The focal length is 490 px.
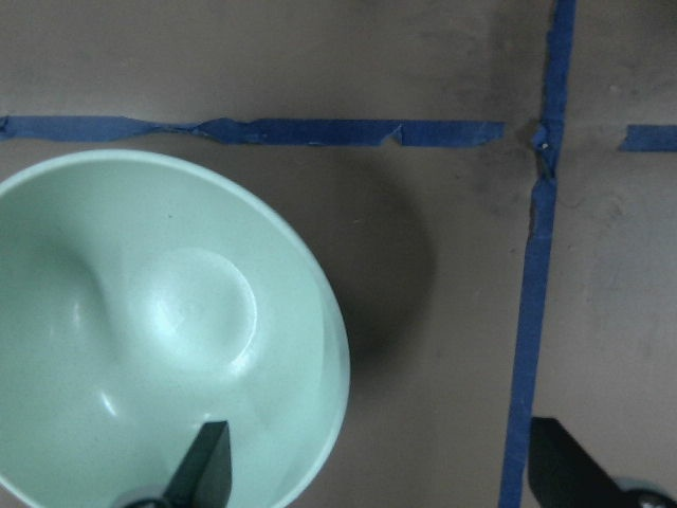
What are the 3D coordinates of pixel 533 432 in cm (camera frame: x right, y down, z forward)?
(5.5, 5.3, 14.2)

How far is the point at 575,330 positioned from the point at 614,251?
3.6cm

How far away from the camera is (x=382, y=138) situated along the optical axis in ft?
0.622

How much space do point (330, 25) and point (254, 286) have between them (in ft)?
0.344

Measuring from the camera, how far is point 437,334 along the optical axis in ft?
0.678

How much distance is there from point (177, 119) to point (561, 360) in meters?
0.186

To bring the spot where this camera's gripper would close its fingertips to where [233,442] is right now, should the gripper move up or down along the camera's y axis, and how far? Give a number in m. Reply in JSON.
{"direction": "down", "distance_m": 0.020}

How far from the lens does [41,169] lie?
5.90 inches

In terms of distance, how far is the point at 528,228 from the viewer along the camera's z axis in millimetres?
195

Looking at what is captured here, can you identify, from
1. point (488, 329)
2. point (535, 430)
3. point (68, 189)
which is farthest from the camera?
point (488, 329)

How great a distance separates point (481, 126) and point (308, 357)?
112 mm

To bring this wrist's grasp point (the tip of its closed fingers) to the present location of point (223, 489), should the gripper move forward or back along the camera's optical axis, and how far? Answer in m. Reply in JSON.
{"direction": "back", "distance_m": 0.023}

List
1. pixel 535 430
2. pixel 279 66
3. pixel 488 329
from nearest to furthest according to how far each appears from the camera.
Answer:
pixel 535 430 → pixel 279 66 → pixel 488 329

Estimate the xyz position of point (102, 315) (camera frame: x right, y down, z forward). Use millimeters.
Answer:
(-102, 27, 205)

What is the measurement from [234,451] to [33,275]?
10.4cm

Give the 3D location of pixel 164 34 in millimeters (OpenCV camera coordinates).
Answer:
(-68, -82, 184)

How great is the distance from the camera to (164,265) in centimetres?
20.1

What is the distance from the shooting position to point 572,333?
204 millimetres

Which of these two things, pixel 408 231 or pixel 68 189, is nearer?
pixel 68 189

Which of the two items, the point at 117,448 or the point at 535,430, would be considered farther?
the point at 117,448

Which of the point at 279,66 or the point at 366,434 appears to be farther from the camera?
the point at 366,434

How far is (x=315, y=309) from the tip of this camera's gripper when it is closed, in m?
0.053

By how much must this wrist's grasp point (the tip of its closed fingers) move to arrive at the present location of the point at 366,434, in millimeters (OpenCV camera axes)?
(-1, 22, 58)

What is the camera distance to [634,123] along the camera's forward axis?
0.608 ft

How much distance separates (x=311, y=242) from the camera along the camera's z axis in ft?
0.656

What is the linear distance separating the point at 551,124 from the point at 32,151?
205mm

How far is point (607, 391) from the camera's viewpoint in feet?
0.688
